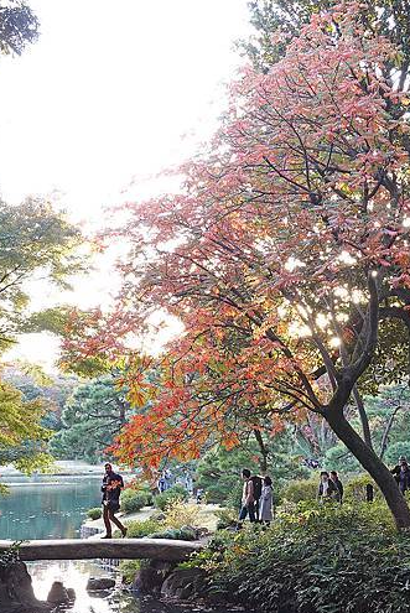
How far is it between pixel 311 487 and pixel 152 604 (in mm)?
7154

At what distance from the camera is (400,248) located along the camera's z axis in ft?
21.5

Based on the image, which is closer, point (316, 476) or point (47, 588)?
point (47, 588)

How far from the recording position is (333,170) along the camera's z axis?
7031 mm

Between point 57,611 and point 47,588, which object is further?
point 47,588

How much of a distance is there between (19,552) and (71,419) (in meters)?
27.8

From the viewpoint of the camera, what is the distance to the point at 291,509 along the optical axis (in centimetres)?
1091

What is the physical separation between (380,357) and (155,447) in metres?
6.51

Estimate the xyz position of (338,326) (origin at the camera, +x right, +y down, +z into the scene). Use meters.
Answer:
(1.62, 0.24, 8.38)

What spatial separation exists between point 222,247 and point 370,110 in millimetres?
2165

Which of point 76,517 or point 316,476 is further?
point 76,517

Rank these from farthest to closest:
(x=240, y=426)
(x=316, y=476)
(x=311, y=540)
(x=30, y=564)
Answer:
(x=316, y=476) → (x=30, y=564) → (x=240, y=426) → (x=311, y=540)

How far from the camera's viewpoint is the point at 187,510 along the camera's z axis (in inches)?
582

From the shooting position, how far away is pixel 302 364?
9253 millimetres

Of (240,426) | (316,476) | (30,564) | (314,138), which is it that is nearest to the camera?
(314,138)

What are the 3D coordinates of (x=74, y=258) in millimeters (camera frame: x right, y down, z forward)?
(-1895, -703, 10156)

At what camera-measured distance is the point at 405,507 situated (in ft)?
27.9

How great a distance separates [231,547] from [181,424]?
2667 millimetres

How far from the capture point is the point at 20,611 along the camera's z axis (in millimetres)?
9577

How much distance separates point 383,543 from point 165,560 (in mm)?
3709

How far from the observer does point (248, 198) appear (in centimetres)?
681

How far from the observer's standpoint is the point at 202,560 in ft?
33.1

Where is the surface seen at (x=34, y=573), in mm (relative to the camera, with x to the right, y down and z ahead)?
(-3362, 5262, 13531)
